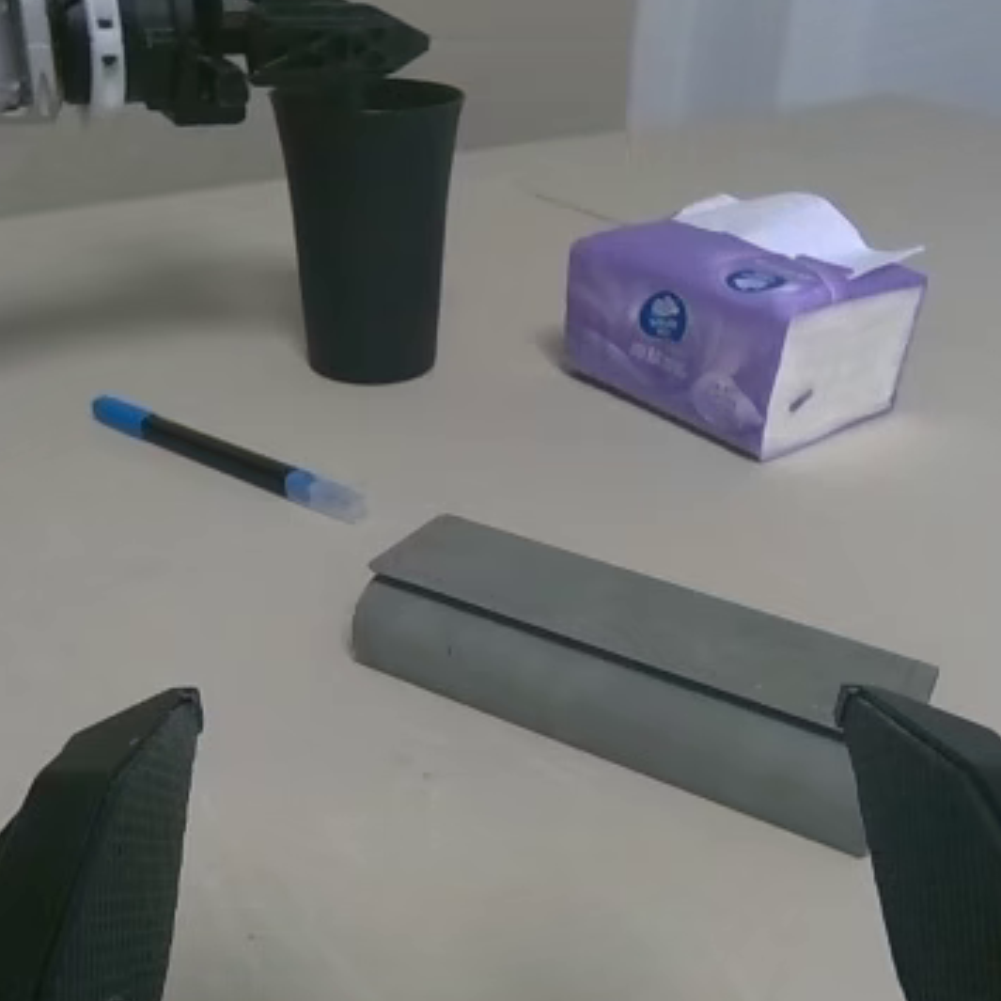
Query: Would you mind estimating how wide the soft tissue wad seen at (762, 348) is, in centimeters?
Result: 14.8cm
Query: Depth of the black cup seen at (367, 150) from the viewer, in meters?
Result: 0.447m
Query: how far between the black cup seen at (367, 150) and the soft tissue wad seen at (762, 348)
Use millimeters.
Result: 177mm
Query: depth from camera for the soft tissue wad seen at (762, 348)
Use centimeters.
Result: 43.5cm
